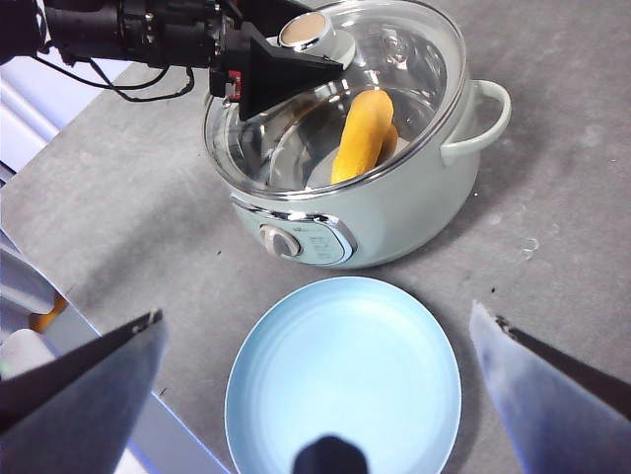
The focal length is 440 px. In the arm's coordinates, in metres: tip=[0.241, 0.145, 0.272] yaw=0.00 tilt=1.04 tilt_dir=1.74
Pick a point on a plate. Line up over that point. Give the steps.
Plate: pixel (349, 360)
Where the gripper would land: (418, 472)
Error right in the picture ≈ -0.048 m
Error up in the picture ≈ 0.088 m
Picture right, in the arm's axes = (cos(yaw), sin(yaw)) = (cos(0.00), sin(0.00)) = (1.000, 0.000)
Picture up, in the arm's axes = (-sin(yaw), cos(yaw)) = (0.000, 1.000)
Move = error right × picture right + error up × picture up = -0.048 × (1.000, 0.000) + 0.088 × (0.000, 1.000) = (-0.048, 0.088) m
Target = tip + move = (0.241, 0.145) + (-0.048, 0.088) = (0.193, 0.233) m
Length of the move = √((-0.048)² + 0.088²) = 0.100 m
Lined up already (within 0.02 m)? 0.100 ≥ 0.02, so no
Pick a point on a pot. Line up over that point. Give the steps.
Pot: pixel (369, 219)
Where the gripper would land: (418, 472)
Error right in the picture ≈ -0.007 m
Error up in the picture ≈ 0.164 m
Picture right, in the arm's axes = (cos(yaw), sin(yaw)) = (cos(0.00), sin(0.00)) = (1.000, 0.000)
Picture up, in the arm's axes = (-sin(yaw), cos(yaw)) = (0.000, 1.000)
Move = error right × picture right + error up × picture up = -0.007 × (1.000, 0.000) + 0.164 × (0.000, 1.000) = (-0.007, 0.164) m
Target = tip + move = (0.241, 0.145) + (-0.007, 0.164) = (0.234, 0.309) m
Length of the move = √((-0.007)² + 0.164²) = 0.164 m
Lined up already (within 0.02 m)? 0.164 ≥ 0.02, so no
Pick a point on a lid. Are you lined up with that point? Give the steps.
Lid: pixel (274, 155)
Where the gripper would land: (418, 472)
Error right in the picture ≈ -0.109 m
Error up in the picture ≈ 0.298 m
Picture right, in the arm's axes = (cos(yaw), sin(yaw)) = (cos(0.00), sin(0.00)) = (1.000, 0.000)
Picture up, in the arm's axes = (-sin(yaw), cos(yaw)) = (0.000, 1.000)
Move = error right × picture right + error up × picture up = -0.109 × (1.000, 0.000) + 0.298 × (0.000, 1.000) = (-0.109, 0.298) m
Target = tip + move = (0.241, 0.145) + (-0.109, 0.298) = (0.132, 0.443) m
Length of the move = √((-0.109)² + 0.298²) = 0.317 m
Lined up (within 0.02 m)? 0.317 ≥ 0.02, so no
